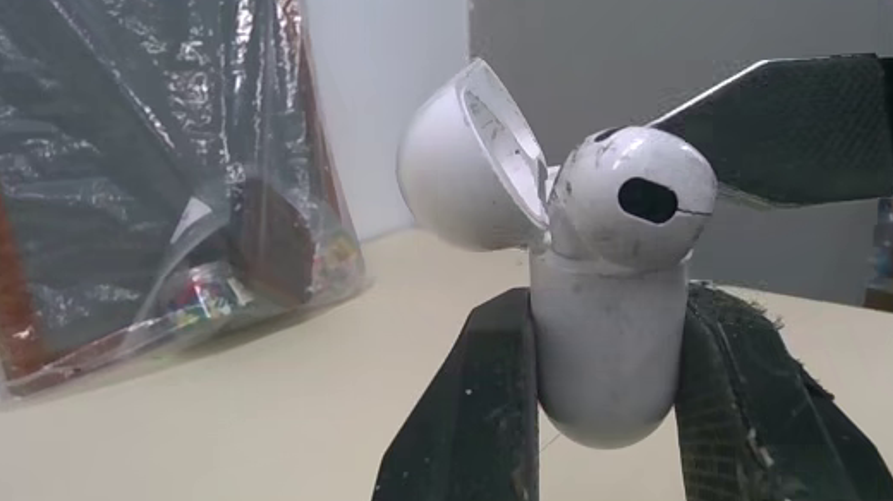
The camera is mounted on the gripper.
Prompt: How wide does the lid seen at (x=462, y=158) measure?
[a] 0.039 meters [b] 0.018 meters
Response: [b]

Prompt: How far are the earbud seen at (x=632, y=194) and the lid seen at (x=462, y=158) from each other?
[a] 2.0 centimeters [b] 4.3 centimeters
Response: [a]

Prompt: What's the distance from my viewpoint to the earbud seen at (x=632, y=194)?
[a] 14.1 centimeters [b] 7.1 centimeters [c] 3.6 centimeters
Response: [b]

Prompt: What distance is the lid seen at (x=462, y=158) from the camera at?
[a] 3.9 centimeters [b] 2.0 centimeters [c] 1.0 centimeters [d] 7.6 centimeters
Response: [d]

